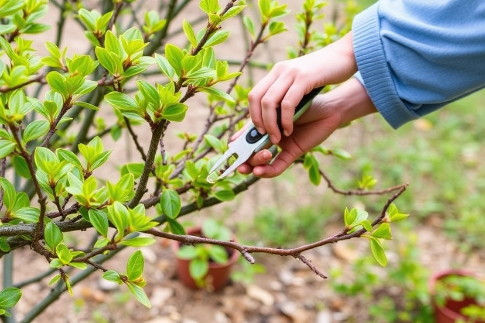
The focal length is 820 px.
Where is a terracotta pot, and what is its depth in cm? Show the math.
Location: (213, 267)
Edges: (175, 256), (229, 275)
Size in the image = sqrt((229 - 175)^2 + (275 - 256)^2) = 57 px
Physical size ≈ 14.1 cm
Depth = focal length * physical size / size in the image = 820 * 14.1 / 57 = 202.8 cm
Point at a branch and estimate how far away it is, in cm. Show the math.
Location: (277, 250)
Edges: (148, 233), (383, 218)
Size in the image = sqrt((383 - 148)^2 + (233 - 218)^2) = 235 px
Physical size ≈ 27.9 cm
Depth = focal length * physical size / size in the image = 820 * 27.9 / 235 = 97.4 cm
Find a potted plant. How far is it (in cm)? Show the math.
Location: (205, 258)
Edges: (195, 288), (217, 221)
Size in the image = sqrt((217 - 195)^2 + (288 - 221)^2) = 71 px
Physical size ≈ 16.9 cm
Depth = focal length * physical size / size in the image = 820 * 16.9 / 71 = 195.2 cm
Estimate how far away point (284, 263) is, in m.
2.144
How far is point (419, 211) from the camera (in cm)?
238.3
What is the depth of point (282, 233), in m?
2.188
